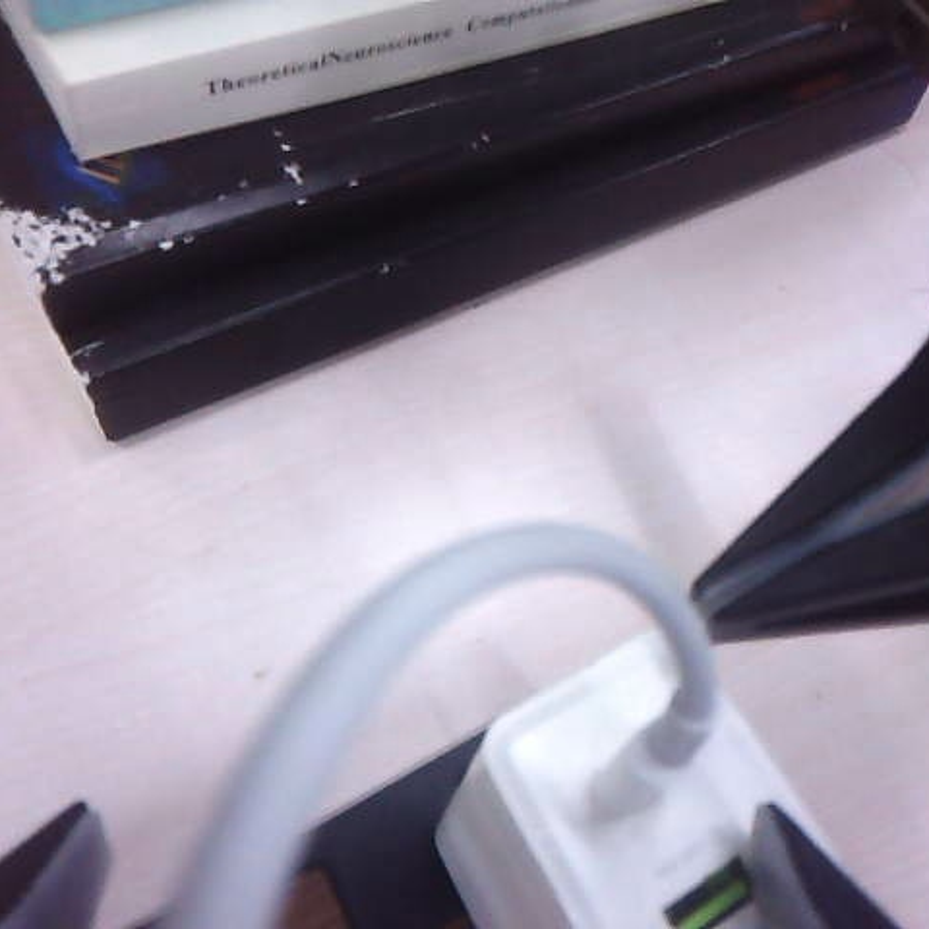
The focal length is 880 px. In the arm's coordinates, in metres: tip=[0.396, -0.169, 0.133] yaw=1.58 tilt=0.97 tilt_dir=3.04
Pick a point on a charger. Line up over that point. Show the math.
Charger: at (620, 813)
Going straight down, the gripper lands at: (381, 852)
Offset right in the picture ≈ 0.024 m
Offset up in the picture ≈ 0.002 m
Picture right, in the arm's axes = (cos(yaw), sin(yaw)) = (cos(1.58), sin(1.58)) = (-0.009, 1.000)
Picture up, in the arm's axes = (-sin(yaw), cos(yaw)) = (-1.000, -0.009)
Move = offset right × picture right + offset up × picture up = 0.024 × (-0.009, 1.000) + 0.002 × (-1.000, -0.009) = (-0.002, 0.024) m
New position = tip + move = (0.396, -0.169) + (-0.002, 0.024) = (0.394, -0.145) m
Distance to move = √((-0.002)² + 0.024²) = 0.024 m
Already lined up (within 0.02 m)? 0.024 ≥ 0.02, so no
